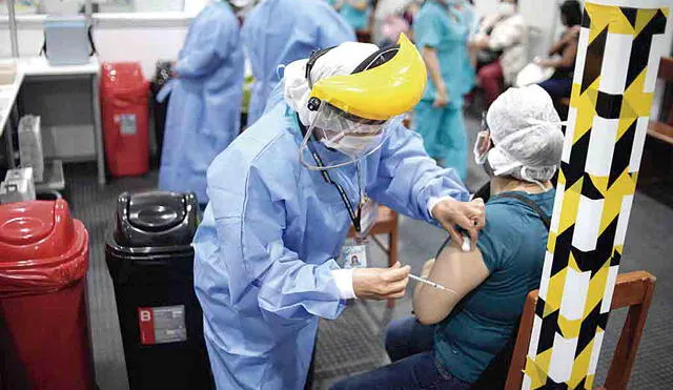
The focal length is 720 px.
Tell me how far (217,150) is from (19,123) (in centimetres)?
116

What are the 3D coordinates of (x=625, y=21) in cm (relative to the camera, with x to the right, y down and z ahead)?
(48, -29, 119)

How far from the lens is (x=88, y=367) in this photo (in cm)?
235

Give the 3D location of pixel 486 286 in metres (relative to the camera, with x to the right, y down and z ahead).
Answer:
(0.37, 0.22, 1.76)

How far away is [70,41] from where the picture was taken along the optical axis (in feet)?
13.9

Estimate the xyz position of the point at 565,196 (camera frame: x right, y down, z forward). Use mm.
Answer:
(435, 2, 1366)

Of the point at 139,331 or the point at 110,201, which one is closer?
the point at 139,331

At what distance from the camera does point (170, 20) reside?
472 cm

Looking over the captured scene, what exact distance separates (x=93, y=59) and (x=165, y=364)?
2.66 meters

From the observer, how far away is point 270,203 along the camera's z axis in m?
1.58

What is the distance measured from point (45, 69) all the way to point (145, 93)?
23.8 inches

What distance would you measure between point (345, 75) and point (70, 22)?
329 centimetres

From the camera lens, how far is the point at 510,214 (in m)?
1.73

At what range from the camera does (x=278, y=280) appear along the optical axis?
5.01 feet

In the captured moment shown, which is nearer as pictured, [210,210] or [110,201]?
[210,210]

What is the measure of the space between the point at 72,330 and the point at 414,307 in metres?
1.10

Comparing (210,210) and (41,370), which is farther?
(41,370)

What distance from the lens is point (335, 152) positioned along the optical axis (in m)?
1.67

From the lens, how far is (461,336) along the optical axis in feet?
5.99

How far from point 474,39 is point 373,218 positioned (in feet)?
16.1

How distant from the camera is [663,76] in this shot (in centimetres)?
498

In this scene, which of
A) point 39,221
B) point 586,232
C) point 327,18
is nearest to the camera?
point 586,232

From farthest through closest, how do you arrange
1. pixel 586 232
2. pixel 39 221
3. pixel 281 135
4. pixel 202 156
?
pixel 202 156 > pixel 39 221 > pixel 281 135 > pixel 586 232
